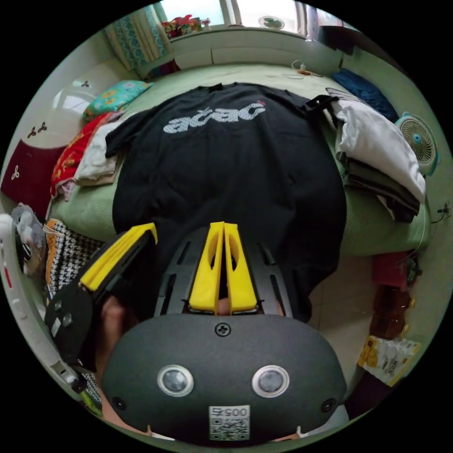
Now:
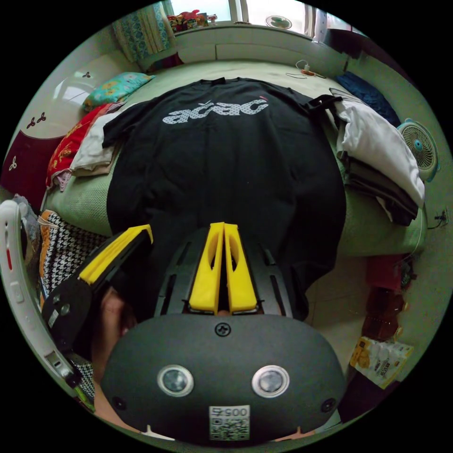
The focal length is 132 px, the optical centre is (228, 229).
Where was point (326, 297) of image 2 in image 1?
[333, 298]
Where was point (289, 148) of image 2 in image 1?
[287, 152]
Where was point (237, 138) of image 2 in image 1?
[236, 145]
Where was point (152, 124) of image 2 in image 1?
[153, 133]
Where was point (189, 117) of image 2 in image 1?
[189, 125]
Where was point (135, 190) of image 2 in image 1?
[140, 199]
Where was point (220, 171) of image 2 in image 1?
[221, 179]
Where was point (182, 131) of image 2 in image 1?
[183, 140]
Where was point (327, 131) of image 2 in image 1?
[326, 132]
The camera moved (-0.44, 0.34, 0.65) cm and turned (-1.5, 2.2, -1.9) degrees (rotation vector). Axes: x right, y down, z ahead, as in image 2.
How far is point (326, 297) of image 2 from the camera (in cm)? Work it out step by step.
Same point in image 1: (333, 298)
Lens distortion: too large to triangulate
Estimated depth: about 53.1 cm
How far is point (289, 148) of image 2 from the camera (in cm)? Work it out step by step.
Same point in image 1: (287, 152)
Lens distortion: too large to triangulate
Estimated depth: about 20.9 cm
